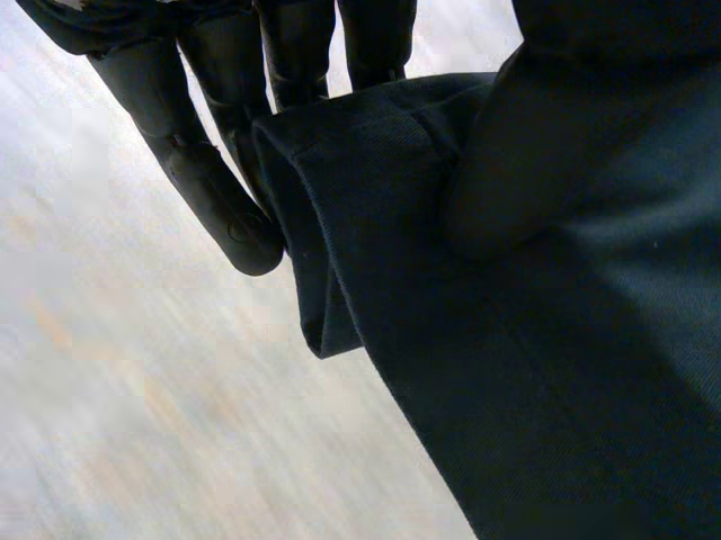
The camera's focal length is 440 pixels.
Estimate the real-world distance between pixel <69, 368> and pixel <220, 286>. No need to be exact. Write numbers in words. One hundred ninety-seven millimetres
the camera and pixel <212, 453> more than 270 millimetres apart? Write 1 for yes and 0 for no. 1
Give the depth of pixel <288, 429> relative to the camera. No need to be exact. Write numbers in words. Five hundred twenty-eight millimetres
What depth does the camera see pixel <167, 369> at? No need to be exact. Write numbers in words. Five hundred thirty-one millimetres
